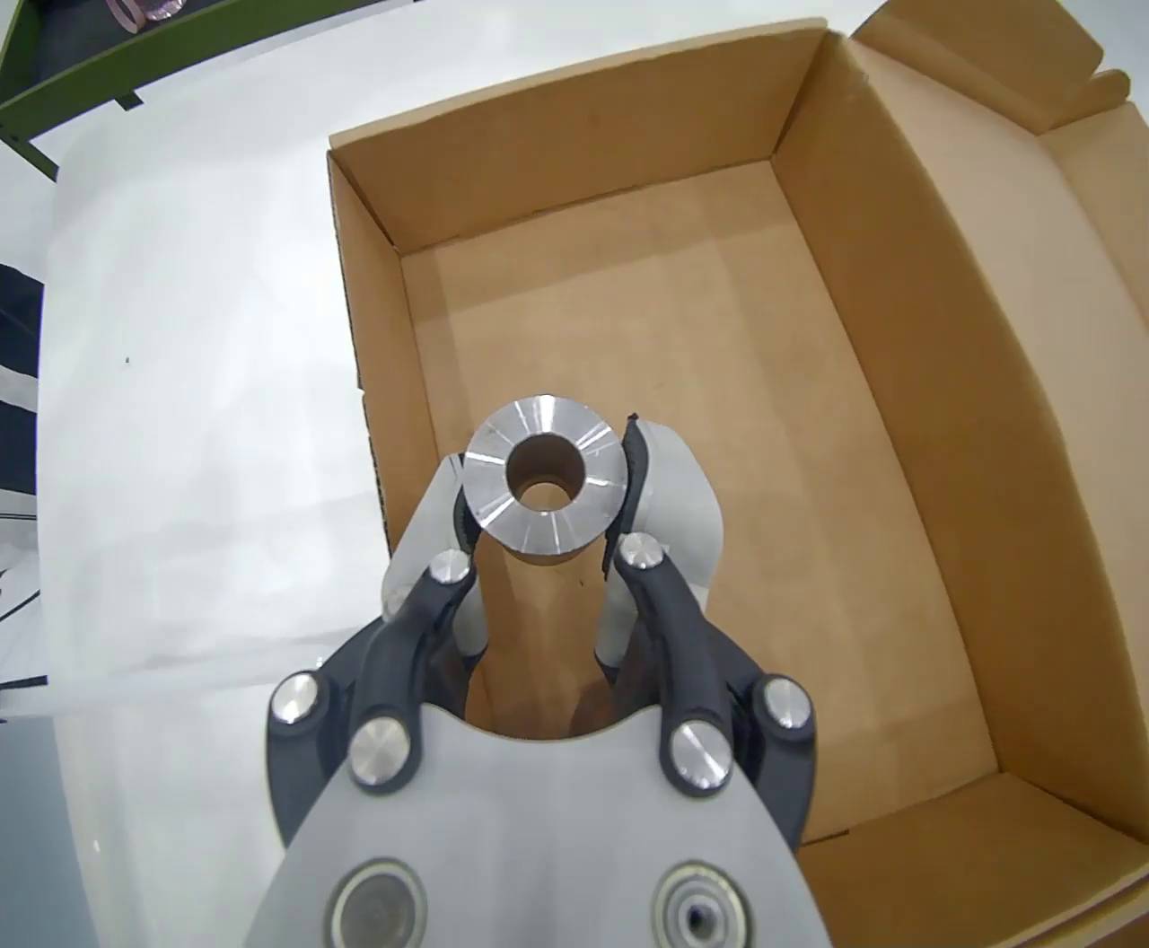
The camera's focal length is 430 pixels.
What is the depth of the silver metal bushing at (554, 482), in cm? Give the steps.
Physical span ~ 4.1 cm
Edges: (479, 426), (609, 524)
Span in the image = sqrt((609 - 479)**2 + (524 - 426)**2) = 163 px
Depth = focal length * physical span / span in the image = 430 * 4.1 / 163 = 10.8 cm
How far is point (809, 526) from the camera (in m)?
0.180
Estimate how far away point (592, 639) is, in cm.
17.9
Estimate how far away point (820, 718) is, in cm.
16.6
